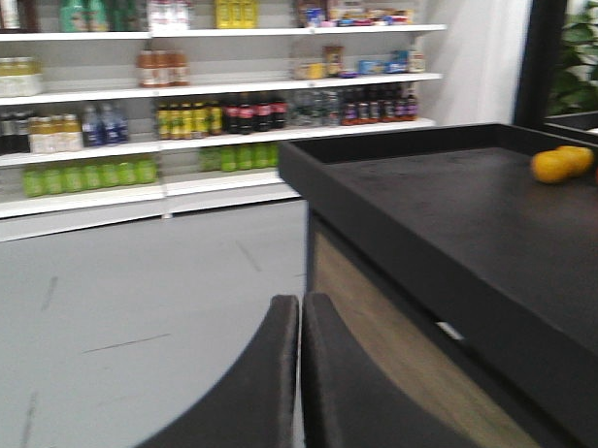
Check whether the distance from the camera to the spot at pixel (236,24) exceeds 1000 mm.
Yes

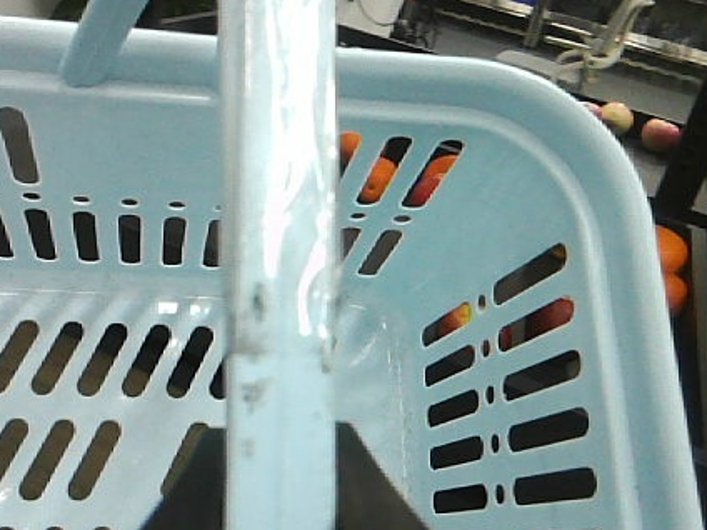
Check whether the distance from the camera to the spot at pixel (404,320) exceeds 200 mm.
Yes

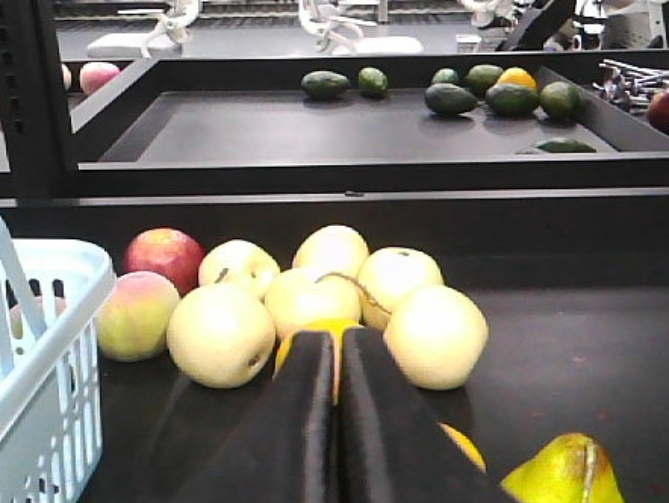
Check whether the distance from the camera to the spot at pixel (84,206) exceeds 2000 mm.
No

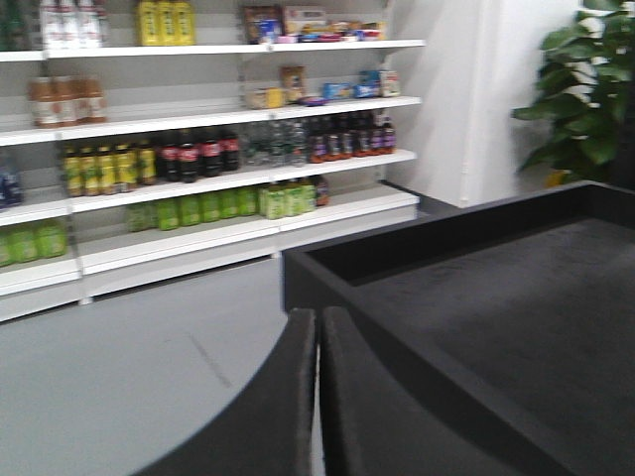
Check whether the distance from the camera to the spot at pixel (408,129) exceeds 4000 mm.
No

